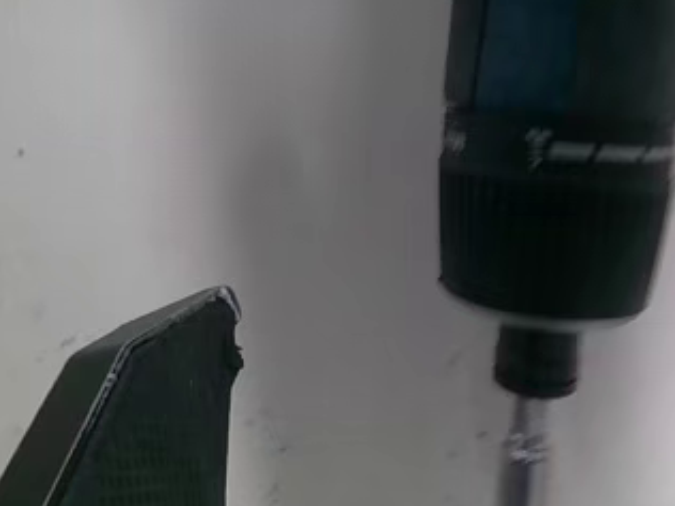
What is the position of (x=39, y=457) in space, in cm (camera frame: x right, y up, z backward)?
(-2.4, -1.7, -7.3)

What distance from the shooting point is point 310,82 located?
0.530 ft

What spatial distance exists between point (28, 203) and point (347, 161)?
0.077 meters

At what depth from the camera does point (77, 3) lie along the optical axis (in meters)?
0.179

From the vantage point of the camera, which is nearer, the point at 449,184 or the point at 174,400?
the point at 174,400

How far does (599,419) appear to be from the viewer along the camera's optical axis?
144 mm

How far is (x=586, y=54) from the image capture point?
0.358ft

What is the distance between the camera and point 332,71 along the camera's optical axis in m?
0.158

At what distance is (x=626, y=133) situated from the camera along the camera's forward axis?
11.1cm

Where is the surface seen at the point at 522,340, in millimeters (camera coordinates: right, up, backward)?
(28, -13, -125)

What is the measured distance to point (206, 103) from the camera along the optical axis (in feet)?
0.565

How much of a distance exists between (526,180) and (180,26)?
87 mm

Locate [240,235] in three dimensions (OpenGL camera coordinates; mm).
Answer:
(-19, 4, -174)

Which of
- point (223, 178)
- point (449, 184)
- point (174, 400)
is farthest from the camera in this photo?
point (223, 178)

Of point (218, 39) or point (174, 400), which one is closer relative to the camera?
point (174, 400)

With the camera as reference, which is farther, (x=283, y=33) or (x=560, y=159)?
(x=283, y=33)

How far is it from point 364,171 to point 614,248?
0.059 metres

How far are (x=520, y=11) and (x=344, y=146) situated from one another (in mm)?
56

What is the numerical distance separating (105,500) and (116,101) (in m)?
0.122

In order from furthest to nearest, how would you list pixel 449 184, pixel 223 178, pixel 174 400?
pixel 223 178, pixel 449 184, pixel 174 400

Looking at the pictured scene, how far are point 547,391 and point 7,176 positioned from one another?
13.1cm

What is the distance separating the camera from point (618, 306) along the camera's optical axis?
0.388 ft

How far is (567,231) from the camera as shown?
0.113m
